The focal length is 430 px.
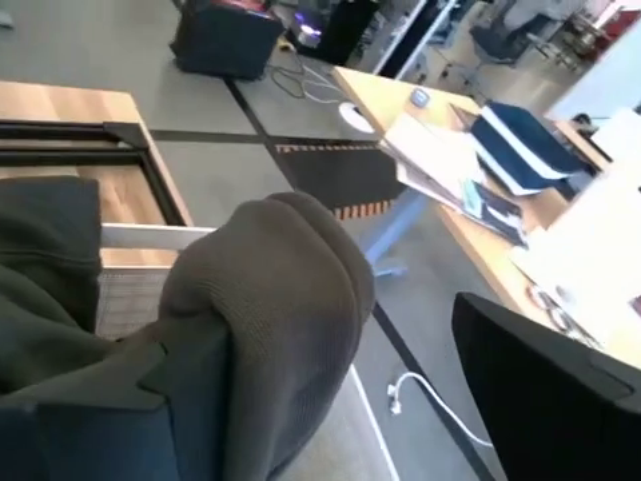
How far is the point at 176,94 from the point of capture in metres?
2.202

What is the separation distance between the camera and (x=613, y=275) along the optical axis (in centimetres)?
113.7

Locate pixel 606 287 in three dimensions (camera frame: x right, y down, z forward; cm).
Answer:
(75.3, 12.5, 114.1)

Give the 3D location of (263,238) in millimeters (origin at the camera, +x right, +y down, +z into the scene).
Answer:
(-14, 0, 106)

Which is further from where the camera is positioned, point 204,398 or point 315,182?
point 315,182

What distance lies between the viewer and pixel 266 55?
2.519 metres

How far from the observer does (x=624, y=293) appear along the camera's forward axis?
1.124 meters

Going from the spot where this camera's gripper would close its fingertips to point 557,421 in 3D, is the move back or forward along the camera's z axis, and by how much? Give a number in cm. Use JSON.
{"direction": "back", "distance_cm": 4.3}

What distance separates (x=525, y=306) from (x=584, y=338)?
0.158m

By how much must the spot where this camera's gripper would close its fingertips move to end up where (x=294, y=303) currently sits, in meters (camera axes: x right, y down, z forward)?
(-0.015, -0.005, -0.011)

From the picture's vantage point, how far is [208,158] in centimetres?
199.3

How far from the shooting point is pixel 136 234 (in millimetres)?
367

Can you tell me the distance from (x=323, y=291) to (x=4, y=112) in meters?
0.741

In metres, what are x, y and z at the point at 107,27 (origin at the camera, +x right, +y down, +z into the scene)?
(-1.142, -1.141, 2.298)

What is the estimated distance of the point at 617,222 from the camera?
1.151 meters

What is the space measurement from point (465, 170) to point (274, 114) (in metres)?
1.610

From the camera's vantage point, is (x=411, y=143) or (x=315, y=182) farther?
(x=315, y=182)

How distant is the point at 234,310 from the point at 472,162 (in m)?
1.231

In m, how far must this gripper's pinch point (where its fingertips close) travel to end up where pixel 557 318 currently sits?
0.970

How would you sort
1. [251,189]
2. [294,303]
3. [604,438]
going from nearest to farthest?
[604,438], [294,303], [251,189]

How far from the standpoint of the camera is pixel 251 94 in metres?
2.552

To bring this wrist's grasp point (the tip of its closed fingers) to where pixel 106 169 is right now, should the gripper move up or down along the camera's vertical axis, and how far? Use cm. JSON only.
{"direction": "up", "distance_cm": 13.1}

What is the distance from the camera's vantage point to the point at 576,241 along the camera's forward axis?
1188mm

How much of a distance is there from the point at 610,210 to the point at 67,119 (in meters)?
1.281

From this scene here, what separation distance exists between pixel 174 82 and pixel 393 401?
1.878 m

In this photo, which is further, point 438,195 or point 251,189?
point 251,189

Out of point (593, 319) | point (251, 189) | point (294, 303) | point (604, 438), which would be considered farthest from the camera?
point (251, 189)
